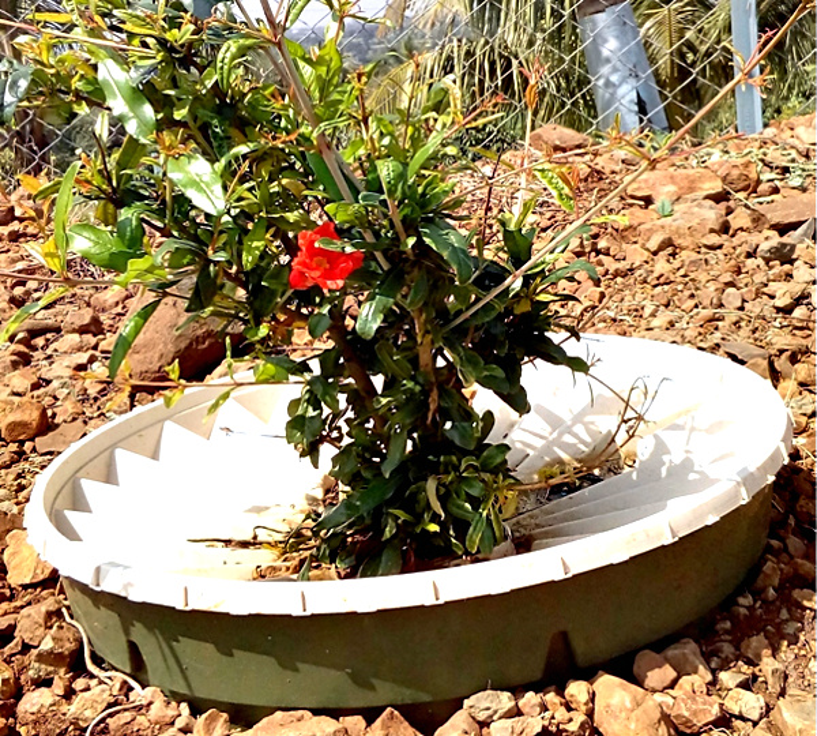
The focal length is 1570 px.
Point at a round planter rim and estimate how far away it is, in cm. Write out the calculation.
Pixel: (428, 581)
Endpoints: (46, 559), (782, 461)
Apparent size = sqrt((782 - 46)**2 + (559 - 461)**2) = 742 px
Physical size ~ 49.4 cm
Depth = focal length * physical size / apparent size = 1570 * 49.4 / 742 = 104.5 cm
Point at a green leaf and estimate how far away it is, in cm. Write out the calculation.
Pixel: (64, 213)
Endpoints: (60, 271), (71, 164)
Apparent size = sqrt((71 - 60)**2 + (271 - 164)**2) = 108 px
Physical size ~ 6.7 cm
Depth = focal length * physical size / apparent size = 1570 * 6.7 / 108 = 97.4 cm
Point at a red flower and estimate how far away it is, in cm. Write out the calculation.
Pixel: (322, 261)
Endpoints: (290, 271), (361, 252)
Apparent size = sqrt((361 - 290)**2 + (271 - 252)**2) = 73 px
Physical size ~ 4.6 cm
Depth = focal length * physical size / apparent size = 1570 * 4.6 / 73 = 98.9 cm
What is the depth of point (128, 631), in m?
1.102
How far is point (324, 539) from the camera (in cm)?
114.7
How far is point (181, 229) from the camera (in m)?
1.026
